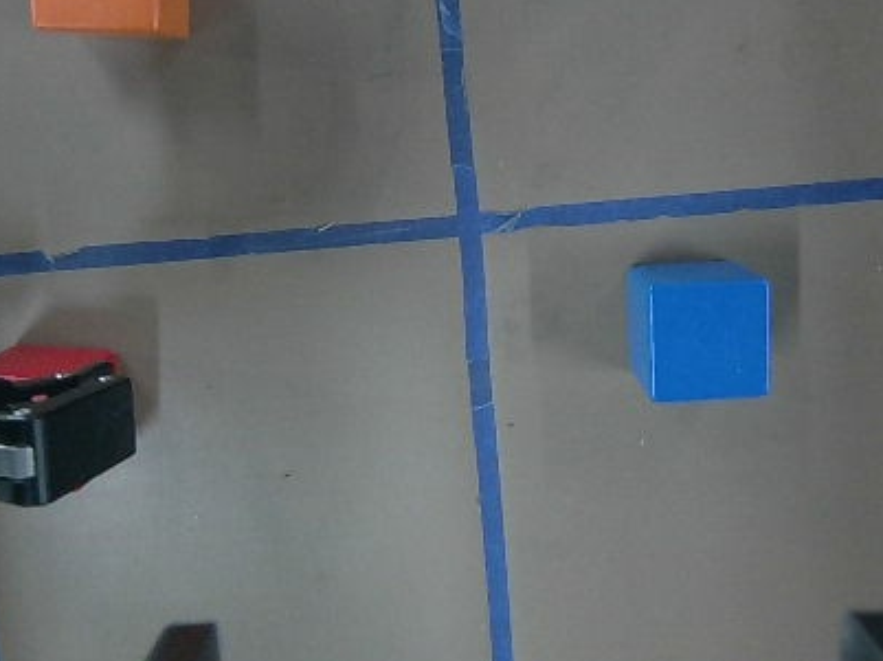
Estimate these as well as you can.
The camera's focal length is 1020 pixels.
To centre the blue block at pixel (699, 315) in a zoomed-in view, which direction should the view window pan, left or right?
right

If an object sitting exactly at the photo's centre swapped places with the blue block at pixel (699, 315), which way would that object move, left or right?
right

